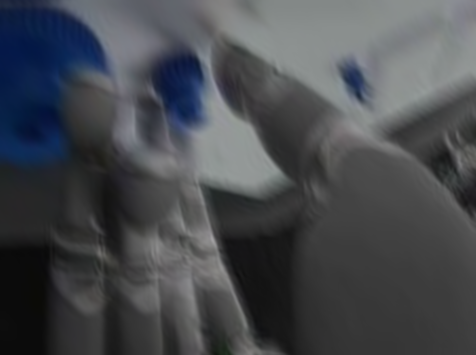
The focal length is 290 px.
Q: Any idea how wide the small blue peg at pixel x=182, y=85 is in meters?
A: 0.018 metres.
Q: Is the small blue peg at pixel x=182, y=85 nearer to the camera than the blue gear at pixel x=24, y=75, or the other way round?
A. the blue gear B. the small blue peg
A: A
